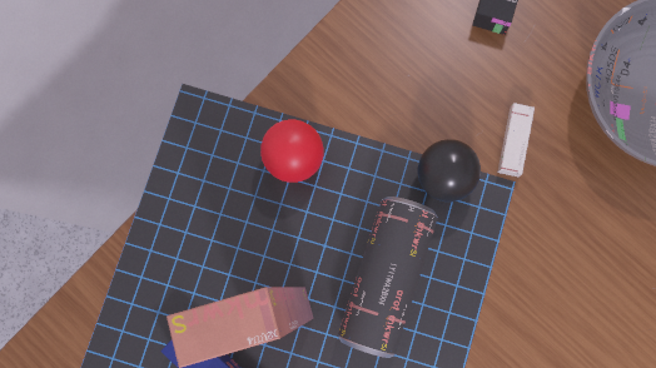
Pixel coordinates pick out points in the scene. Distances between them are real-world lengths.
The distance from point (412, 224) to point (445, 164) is 0.059m.
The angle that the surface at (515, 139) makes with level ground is 1 deg.
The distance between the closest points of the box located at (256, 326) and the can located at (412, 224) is 0.026m.
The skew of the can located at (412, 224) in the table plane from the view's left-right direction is 71 deg.
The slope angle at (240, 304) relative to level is 0 deg.
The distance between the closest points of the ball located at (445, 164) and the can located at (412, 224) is 0.012m.
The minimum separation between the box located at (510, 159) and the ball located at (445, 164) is 0.025m.
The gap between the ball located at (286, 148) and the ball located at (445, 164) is 0.087m.
